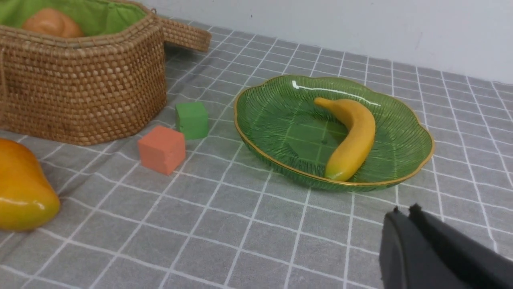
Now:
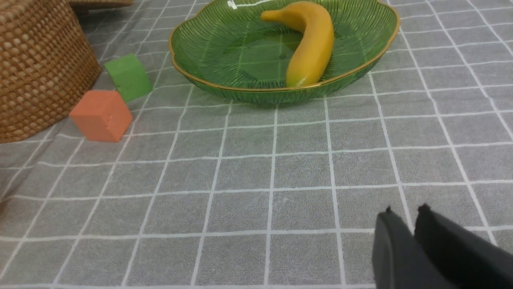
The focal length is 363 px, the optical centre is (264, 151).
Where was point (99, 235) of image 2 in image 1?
[135, 258]
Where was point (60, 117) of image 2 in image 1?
[122, 136]
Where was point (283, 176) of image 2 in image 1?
[304, 255]
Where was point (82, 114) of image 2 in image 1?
[150, 146]
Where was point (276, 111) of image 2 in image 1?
[309, 192]
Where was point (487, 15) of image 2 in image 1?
[507, 162]
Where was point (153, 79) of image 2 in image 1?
[208, 126]
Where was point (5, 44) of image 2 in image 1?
[108, 69]
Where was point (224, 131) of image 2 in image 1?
[261, 196]
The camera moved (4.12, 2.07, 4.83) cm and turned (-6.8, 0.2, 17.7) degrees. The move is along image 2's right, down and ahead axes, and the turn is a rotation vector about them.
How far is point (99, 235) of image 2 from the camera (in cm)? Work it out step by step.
Same point in image 1: (135, 258)
Lens distortion: small
With the camera's turn undone = (135, 258) rotated by (6.8, -0.2, -17.7) degrees = (169, 246)
Shift in x = 169 - 99 = 70 px
Pixels from centre = 169 - 264 = -95 px
Depth = (focal length * move right - pixels from centre * move ahead) / shift = (363 * 4.12 - (-95) * 4.83) / 70 = (1495.56 - (-458.85)) / 70 = 1954.41 / 70 = 27.9 cm
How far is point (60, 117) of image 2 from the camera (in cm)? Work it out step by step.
Same point in image 1: (122, 136)
Lens distortion: small
With the camera's turn undone = (122, 136) rotated by (6.8, -0.2, -17.7) degrees = (115, 138)
Shift in x = 115 - 60 = 55 px
Pixels from centre = 115 - 264 = -149 px
Depth = (focal length * move right - pixels from centre * move ahead) / shift = (363 * 4.12 - (-149) * 4.83) / 55 = (1495.56 - (-719.67)) / 55 = 2215.23 / 55 = 40.3 cm
